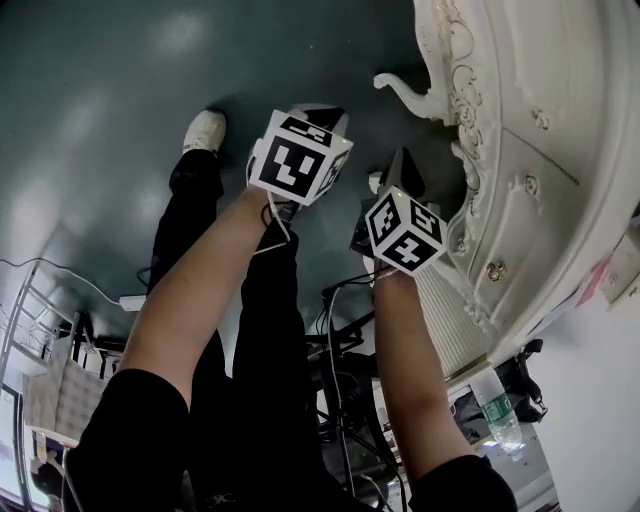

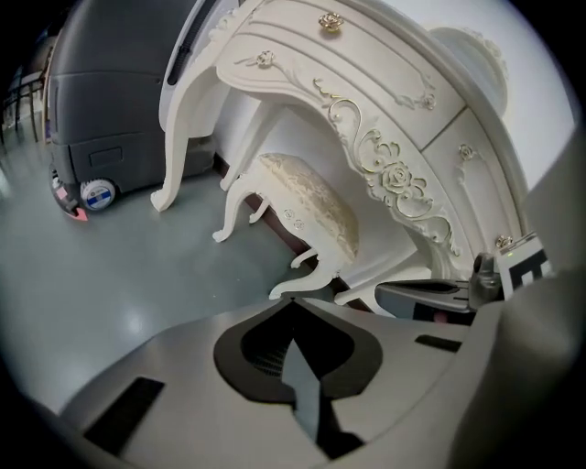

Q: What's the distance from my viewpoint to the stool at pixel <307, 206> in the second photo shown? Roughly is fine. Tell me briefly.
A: Depth: 12 inches.
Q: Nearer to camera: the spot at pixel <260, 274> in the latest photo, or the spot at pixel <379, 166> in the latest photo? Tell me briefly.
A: Looks like the spot at pixel <379, 166> in the latest photo.
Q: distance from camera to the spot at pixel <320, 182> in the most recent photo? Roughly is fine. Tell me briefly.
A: Looks like 16 inches.
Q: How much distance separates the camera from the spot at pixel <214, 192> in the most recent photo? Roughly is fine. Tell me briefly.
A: Looks like 27 inches.
